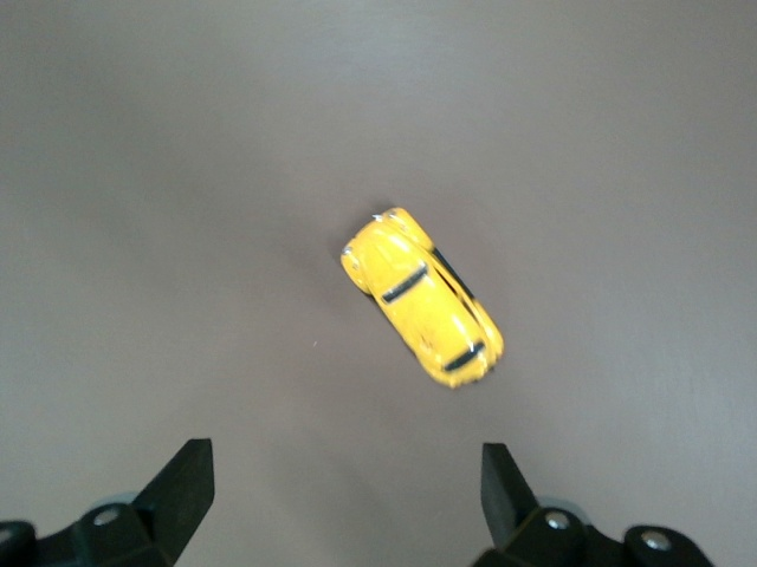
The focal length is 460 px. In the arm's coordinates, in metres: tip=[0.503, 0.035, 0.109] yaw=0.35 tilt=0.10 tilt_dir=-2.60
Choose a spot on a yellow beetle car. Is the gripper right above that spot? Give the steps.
Yellow beetle car: pixel (395, 265)
Going straight down, the gripper lands at: (379, 359)
Error right in the picture ≈ 0.012 m
Error up in the picture ≈ 0.059 m
Picture right, in the arm's axes = (cos(yaw), sin(yaw)) = (cos(0.35), sin(0.35)) = (0.939, 0.343)
Picture up, in the arm's axes = (-sin(yaw), cos(yaw)) = (-0.343, 0.939)
Move = error right × picture right + error up × picture up = 0.012 × (0.939, 0.343) + 0.059 × (-0.343, 0.939) = (-0.009, 0.060) m
Target = tip + move = (0.503, 0.035) + (-0.009, 0.060) = (0.494, 0.095) m
Distance to move = √((-0.009)² + 0.060²) = 0.061 m
Lined up (within 0.02 m)? 0.061 ≥ 0.02, so no
